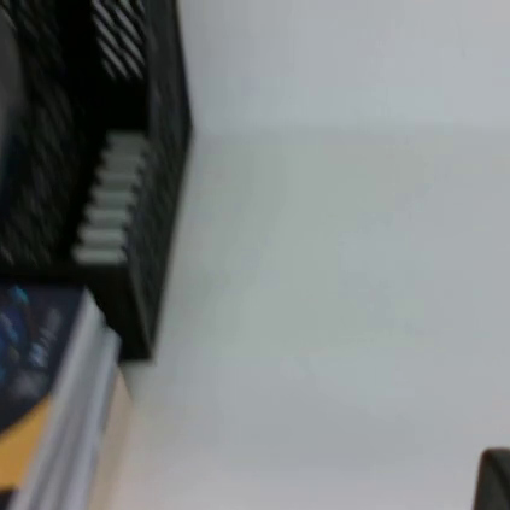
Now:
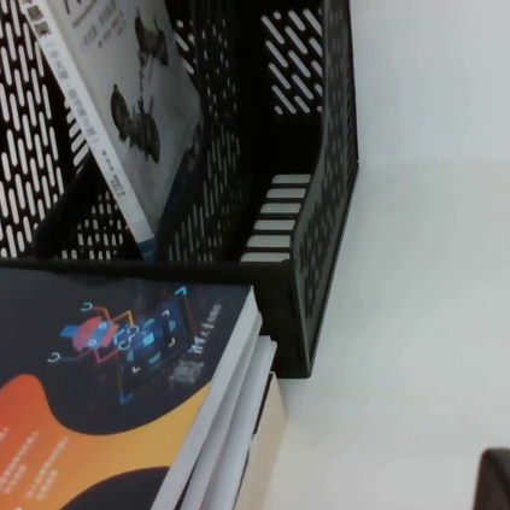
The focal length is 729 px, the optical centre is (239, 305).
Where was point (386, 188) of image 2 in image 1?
[218, 151]
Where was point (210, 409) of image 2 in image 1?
[54, 418]
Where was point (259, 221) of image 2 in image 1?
[94, 186]
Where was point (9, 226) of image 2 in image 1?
out of view
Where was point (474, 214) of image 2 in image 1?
[297, 181]
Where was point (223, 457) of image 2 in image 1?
[69, 455]
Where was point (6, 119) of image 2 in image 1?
out of view
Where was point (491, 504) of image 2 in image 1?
on the gripper
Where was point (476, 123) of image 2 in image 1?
[300, 90]
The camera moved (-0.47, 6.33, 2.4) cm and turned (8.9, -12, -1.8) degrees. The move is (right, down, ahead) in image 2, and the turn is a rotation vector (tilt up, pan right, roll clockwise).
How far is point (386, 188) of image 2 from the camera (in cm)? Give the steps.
In image 1: (218, 151)
Lens distortion: small
Without the rotation = (218, 151) rotated by (-8.9, 12, 1.8) degrees = (374, 267)
Parallax in y = 267 − 188 = 79 px
Pixels from centre = 267 − 305 = -38 px
Depth = (focal length × move down − pixels from centre × move ahead) / parallax = (729 × 6.33 − (-38) × 2.4) / 79 = (4614.57 − (-91.2)) / 79 = 4705.77 / 79 = 59.6 cm
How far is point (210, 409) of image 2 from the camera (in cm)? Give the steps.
In image 1: (54, 418)
Lens distortion: small
Without the rotation = (54, 418) rotated by (-8.9, 12, 1.8) degrees = (202, 529)
Parallax in y = 529 − 409 = 120 px
Pixels from centre = 529 − 305 = 224 px
Depth = (focal length × move down − pixels from centre × move ahead) / parallax = (729 × 6.33 − 224 × 2.4) / 120 = (4614.57 − 537.6) / 120 = 4076.97 / 120 = 34.0 cm
